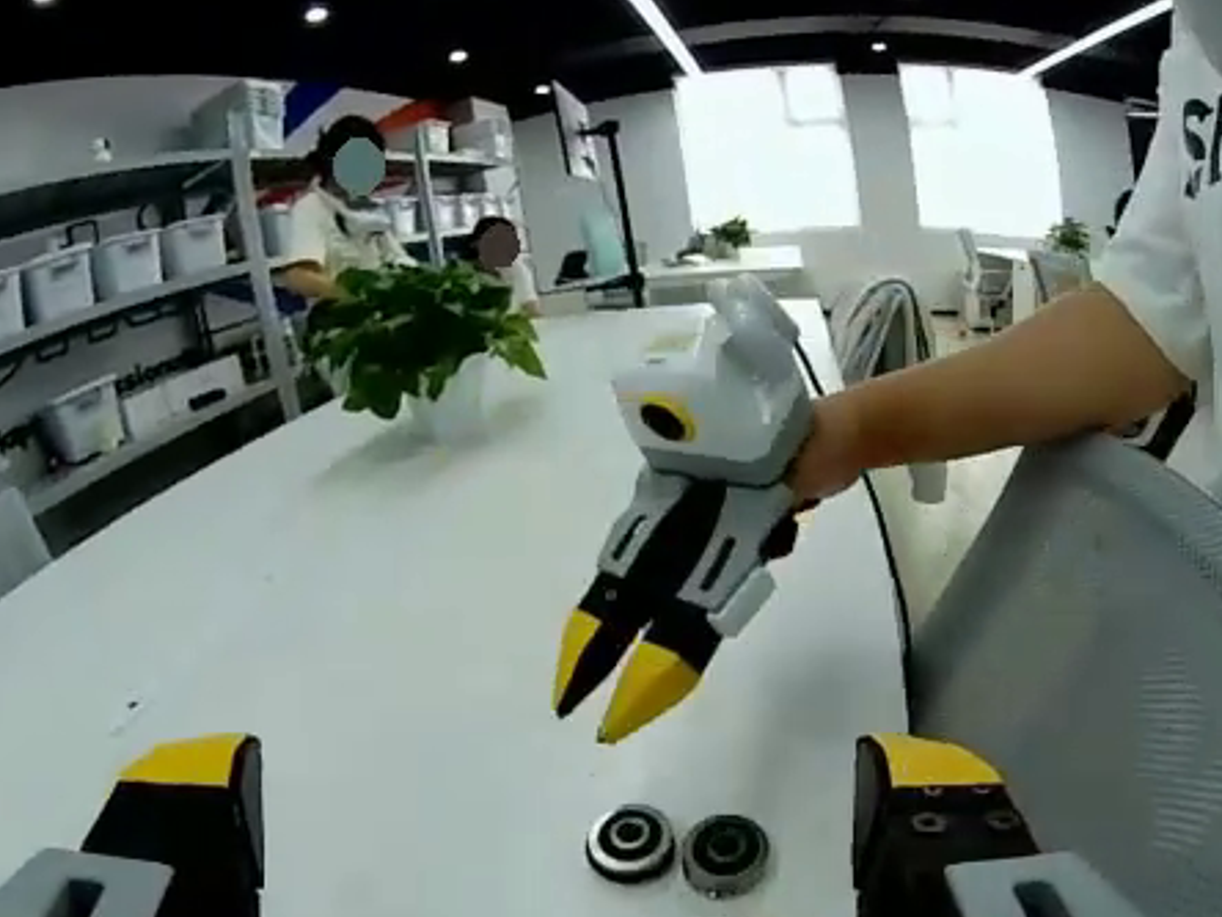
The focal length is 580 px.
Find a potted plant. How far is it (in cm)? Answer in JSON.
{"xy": [414, 337], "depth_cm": 81.8}
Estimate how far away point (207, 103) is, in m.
2.04
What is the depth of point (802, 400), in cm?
24.5
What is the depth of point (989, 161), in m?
4.04
